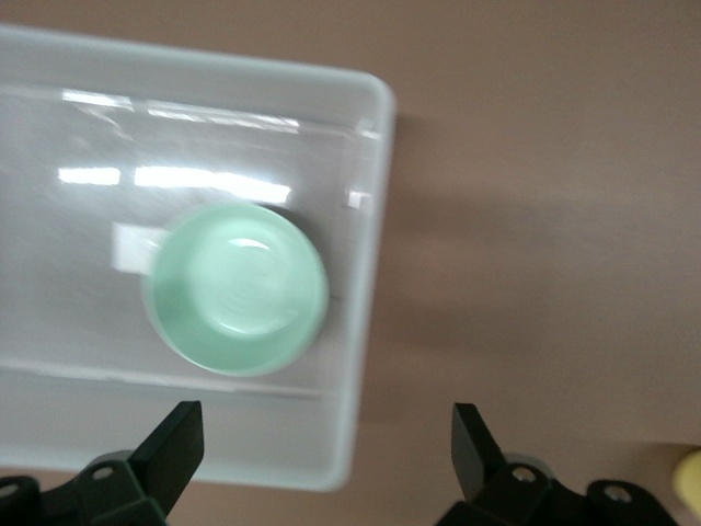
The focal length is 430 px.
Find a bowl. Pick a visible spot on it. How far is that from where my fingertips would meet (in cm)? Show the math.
Where the fingertips would meet: at (327, 428), depth ≈ 16.4 cm
Bowl: at (237, 288), depth ≈ 33.3 cm
Ahead = object depth - fingertip depth = 33.3 - 16.4 = 16.9 cm
Right of the fingertips ≈ -8.1 cm
Down from the fingertips ≈ -4.6 cm
Distance = √(ahead² + right² + down²) = √(16.9² + (-8.1)² + (-4.6)²) = 19.3 cm
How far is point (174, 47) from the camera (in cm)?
30.4
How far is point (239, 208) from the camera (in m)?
0.310
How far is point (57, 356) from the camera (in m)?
0.335
